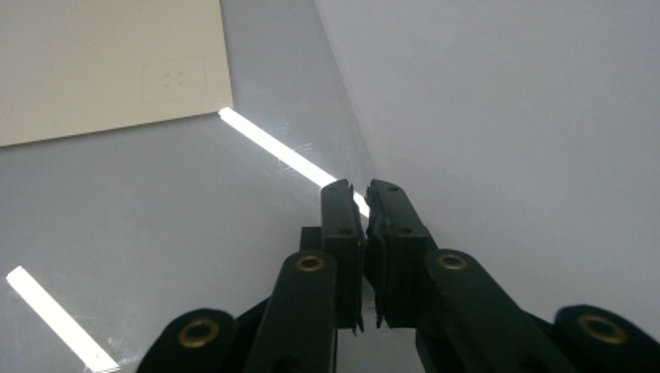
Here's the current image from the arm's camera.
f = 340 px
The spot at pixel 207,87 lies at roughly 149 millimeters from the camera.
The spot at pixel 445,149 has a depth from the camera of 139 millimeters.
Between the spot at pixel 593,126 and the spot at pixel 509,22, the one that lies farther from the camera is the spot at pixel 509,22.
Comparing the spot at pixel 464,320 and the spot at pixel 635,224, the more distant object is the spot at pixel 635,224.
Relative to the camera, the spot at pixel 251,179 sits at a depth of 129 millimeters.
